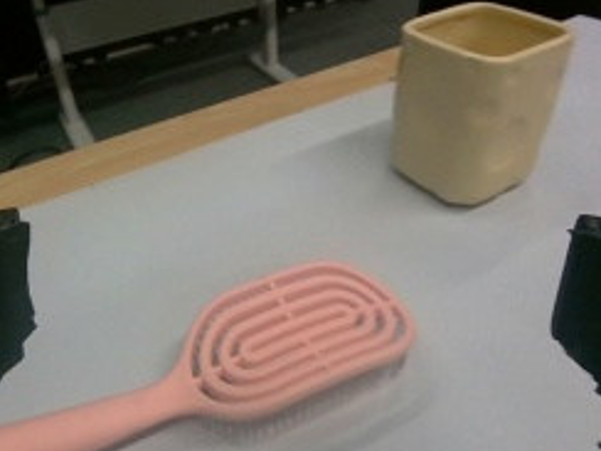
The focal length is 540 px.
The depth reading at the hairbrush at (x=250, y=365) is 0.25 m.
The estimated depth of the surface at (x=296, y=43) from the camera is 2.18 m.
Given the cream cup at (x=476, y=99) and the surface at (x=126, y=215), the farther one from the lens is the surface at (x=126, y=215).
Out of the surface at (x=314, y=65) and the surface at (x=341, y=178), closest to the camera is the surface at (x=341, y=178).
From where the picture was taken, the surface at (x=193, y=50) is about 2.14 m away.
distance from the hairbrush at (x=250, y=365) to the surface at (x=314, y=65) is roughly 1.88 m
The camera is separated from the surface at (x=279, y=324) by 0.26 m.
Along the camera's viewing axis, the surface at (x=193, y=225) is 0.37 m out.
